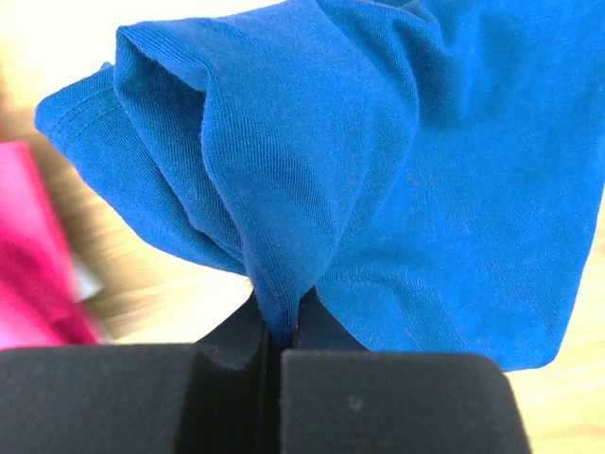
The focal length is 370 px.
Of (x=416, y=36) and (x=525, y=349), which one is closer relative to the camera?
(x=416, y=36)

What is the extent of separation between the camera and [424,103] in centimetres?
17.9

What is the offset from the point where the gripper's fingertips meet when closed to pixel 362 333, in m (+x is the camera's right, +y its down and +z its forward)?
(0.037, 0.035, 0.045)

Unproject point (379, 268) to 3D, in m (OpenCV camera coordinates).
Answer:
(0.040, 0.020, 0.198)

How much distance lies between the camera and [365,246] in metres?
0.194

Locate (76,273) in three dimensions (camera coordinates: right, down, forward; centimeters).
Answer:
(-13.7, 2.5, 22.0)

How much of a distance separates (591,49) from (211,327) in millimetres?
258

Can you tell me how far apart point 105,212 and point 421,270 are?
7.30 inches

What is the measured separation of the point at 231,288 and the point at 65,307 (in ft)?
0.300

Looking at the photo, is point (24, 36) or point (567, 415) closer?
point (24, 36)

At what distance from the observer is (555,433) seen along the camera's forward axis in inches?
10.57

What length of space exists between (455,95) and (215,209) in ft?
0.430

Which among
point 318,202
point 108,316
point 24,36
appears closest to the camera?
point 318,202

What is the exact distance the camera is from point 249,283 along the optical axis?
23.0cm

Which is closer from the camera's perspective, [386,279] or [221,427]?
[221,427]

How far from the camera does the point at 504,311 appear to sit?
0.212m

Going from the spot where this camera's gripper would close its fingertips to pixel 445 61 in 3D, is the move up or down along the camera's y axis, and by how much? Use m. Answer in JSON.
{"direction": "up", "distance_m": 0.095}

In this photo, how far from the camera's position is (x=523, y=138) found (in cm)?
19.0

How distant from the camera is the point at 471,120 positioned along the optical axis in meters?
0.186

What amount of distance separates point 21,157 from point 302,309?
0.581 ft

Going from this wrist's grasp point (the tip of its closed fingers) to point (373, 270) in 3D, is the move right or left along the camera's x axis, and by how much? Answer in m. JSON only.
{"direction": "right", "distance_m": 0.043}

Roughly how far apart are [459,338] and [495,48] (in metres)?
0.152

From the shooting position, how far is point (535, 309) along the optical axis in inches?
8.35

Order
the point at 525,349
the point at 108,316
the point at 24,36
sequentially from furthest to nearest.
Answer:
the point at 108,316 → the point at 525,349 → the point at 24,36

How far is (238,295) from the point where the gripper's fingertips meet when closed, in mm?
94

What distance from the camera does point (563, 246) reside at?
0.205 metres

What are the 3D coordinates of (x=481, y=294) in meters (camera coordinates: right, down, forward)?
(0.101, 0.036, 0.210)
